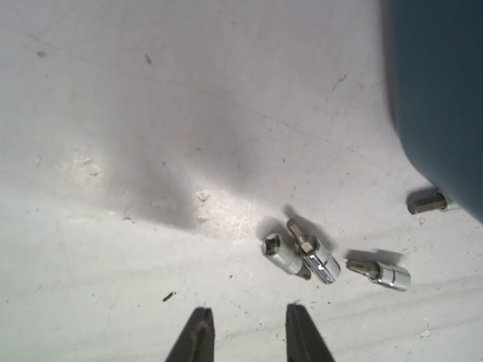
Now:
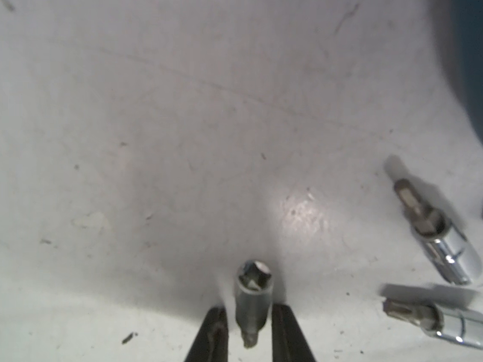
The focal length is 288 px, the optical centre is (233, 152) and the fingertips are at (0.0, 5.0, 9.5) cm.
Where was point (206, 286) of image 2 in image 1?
[232, 252]
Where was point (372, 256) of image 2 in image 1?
[341, 229]
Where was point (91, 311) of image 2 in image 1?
[145, 275]
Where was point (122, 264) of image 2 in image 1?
[178, 235]
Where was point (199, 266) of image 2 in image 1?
[230, 236]
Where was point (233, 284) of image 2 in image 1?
[251, 251]
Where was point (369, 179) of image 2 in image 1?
[344, 176]
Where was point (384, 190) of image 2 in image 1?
[352, 184]
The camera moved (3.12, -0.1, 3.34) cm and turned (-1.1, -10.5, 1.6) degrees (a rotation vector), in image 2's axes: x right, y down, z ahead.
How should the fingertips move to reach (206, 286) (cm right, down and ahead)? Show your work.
In image 1: (232, 252)
Lens distortion: small
Corrected for the turn = (232, 252) rotated by (1.1, 10.5, -1.6) degrees = (288, 247)
Parallax in x = 288 − 206 = 82 px
Pixels from centre = 288 − 233 = 55 px
Depth = (focal length × move right − pixels from centre × move ahead) ÷ parallax = (288 × 3.12 − 55 × 3.34) ÷ 82 = (898.56 − 183.7) ÷ 82 = 714.86 ÷ 82 = 8.7 cm
Right of the camera ≈ -0.8 cm
Down from the camera ≈ 3.8 cm
Offset = (right, down, depth) − fingertips = (-0.8, 3.8, 8.7) − (0.0, 5.0, 9.5) = (-0.8, -1.2, -0.8) cm
Between the fingers? maybe
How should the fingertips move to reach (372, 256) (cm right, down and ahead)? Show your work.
In image 1: (341, 229)
Lens distortion: small
Corrected for the turn = (341, 229) rotated by (1.1, 10.5, -1.6) degrees = (408, 226)
Parallax in x = 408 − 372 = 36 px
Pixels from centre = 408 − 233 = 175 px
Depth = (focal length × move right − pixels from centre × move ahead) ÷ parallax = (288 × 3.12 − 175 × 3.34) ÷ 36 = (898.56 − 584.5) ÷ 36 = 314.06 ÷ 36 = 8.7 cm
Right of the camera ≈ 4.2 cm
Down from the camera ≈ 3.0 cm
Offset = (right, down, depth) − fingertips = (4.2, 3.0, 8.7) − (0.0, 5.0, 9.5) = (4.2, -2.0, -0.8) cm
Between the fingers? no
